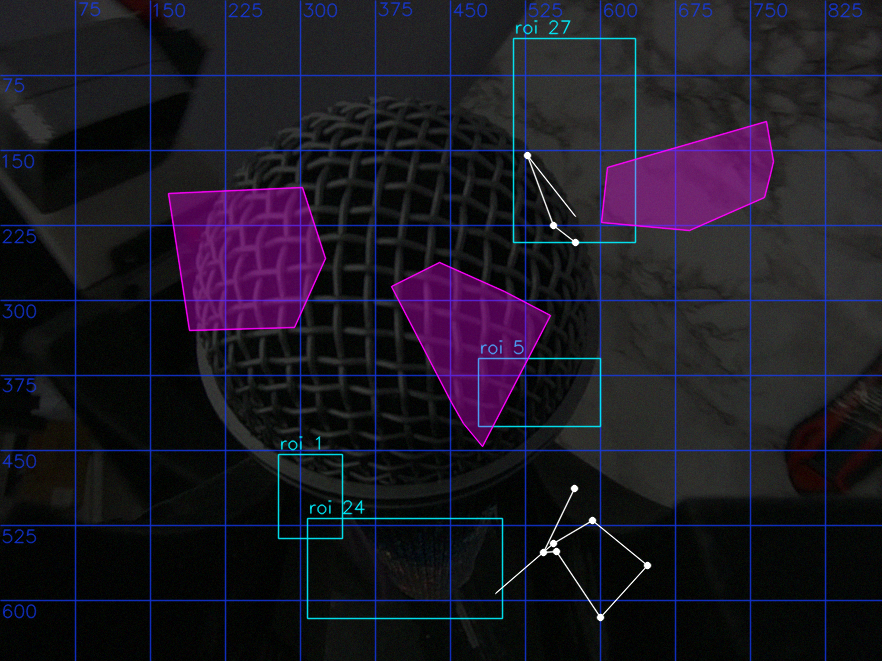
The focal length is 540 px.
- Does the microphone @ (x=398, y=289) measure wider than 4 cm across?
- yes
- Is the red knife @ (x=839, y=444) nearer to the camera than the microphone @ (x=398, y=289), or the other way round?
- the microphone
